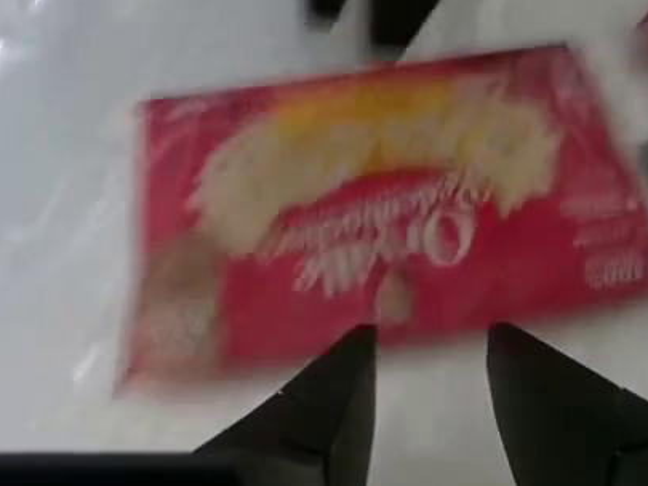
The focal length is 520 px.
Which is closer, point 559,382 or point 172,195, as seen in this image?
point 559,382

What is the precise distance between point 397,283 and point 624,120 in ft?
0.32

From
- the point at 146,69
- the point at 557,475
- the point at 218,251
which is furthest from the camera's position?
the point at 146,69

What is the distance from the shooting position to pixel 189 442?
0.14m

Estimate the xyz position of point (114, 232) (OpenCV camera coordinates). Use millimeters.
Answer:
(-68, -3, 180)

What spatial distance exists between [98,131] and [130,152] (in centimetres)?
1.7

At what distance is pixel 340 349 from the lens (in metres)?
0.09

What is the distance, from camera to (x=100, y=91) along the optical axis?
20.8 cm

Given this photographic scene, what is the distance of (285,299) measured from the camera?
0.16 m

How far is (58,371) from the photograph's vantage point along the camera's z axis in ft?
0.53

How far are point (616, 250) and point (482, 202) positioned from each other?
0.04 metres

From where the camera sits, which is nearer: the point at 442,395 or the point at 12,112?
the point at 442,395

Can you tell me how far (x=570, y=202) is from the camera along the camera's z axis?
0.502 ft

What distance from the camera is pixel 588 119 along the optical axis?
166 millimetres

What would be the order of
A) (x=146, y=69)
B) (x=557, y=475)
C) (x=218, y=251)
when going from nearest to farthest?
(x=557, y=475)
(x=218, y=251)
(x=146, y=69)

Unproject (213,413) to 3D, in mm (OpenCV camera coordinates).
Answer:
(-31, 48, 148)

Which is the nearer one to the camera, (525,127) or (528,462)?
(528,462)

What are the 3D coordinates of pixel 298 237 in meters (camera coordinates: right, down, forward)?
(-0.007, -0.002, 0.163)

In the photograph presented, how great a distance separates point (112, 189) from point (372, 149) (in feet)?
0.29

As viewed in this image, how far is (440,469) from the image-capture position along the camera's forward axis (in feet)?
0.43

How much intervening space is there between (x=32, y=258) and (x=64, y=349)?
3.6 cm

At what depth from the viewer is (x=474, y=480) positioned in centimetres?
12.8

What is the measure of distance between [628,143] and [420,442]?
0.385 feet
